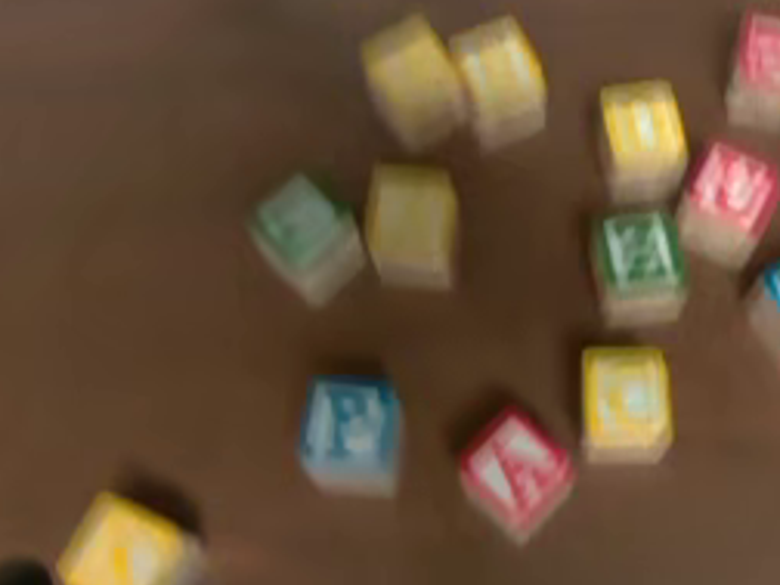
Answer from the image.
Camera distance of the yellow-topped cube at x=416, y=205? I need it in inches. -> 15 inches
Is the yellow cube at x=629, y=400 more than 2 inches wide, edge to edge? -> No
Tell me how far into the scene the yellow cube at x=629, y=400 sits, measured from the camera. I need it in inches. -> 14 inches
